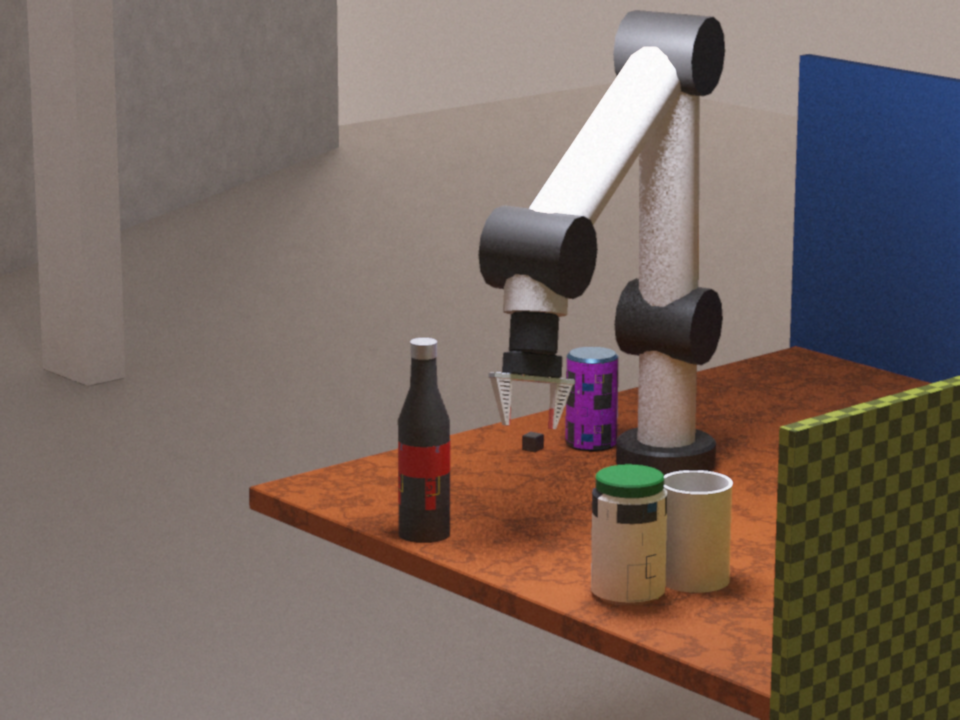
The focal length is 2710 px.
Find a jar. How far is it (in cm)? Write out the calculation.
Pixel: (628, 535)
Edge pixels: (627, 605), (630, 465)
Size in the image = sqrt((630 - 627)^2 + (605 - 465)^2) = 140 px
Physical size ≈ 15.0 cm
Depth = focal length * physical size / size in the image = 2710 * 15.0 / 140 = 290.4 cm
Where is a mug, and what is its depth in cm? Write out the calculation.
Pixel: (698, 531)
Edge pixels: (698, 471), (698, 592)
Size in the image = 592 - 471 = 121 px
Physical size ≈ 13.7 cm
Depth = focal length * physical size / size in the image = 2710 * 13.7 / 121 = 306.8 cm
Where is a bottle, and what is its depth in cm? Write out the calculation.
Pixel: (423, 452)
Edge pixels: (424, 338), (424, 542)
Size in the image = 542 - 338 = 204 px
Physical size ≈ 23.7 cm
Depth = focal length * physical size / size in the image = 2710 * 23.7 / 204 = 314.8 cm
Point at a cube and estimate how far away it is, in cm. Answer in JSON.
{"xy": [532, 442], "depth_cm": 342.0}
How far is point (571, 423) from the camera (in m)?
3.426
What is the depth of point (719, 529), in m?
2.934
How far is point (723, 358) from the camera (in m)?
6.070
